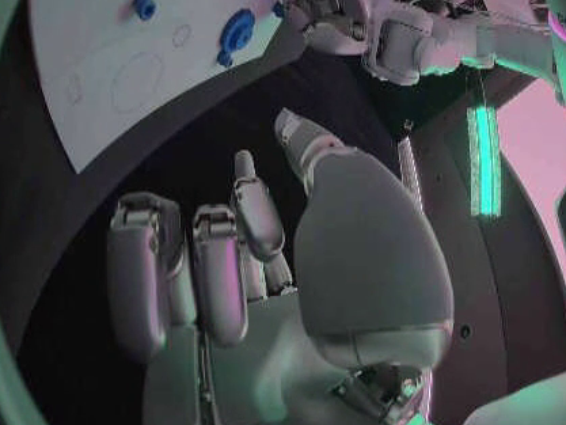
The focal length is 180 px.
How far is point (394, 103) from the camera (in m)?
2.166
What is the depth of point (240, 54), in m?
0.299
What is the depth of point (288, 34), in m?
0.424
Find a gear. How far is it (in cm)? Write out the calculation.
Position in the image: (236, 30)
Edges: (218, 61), (251, 12)
Span in pixels = √((251 - 218)² + (61 - 12)²) = 59 px
Actual span ≈ 7.5 cm
Depth = focal length × actual span / span in pixels = 180 × 7.5 / 59 = 22.9 cm
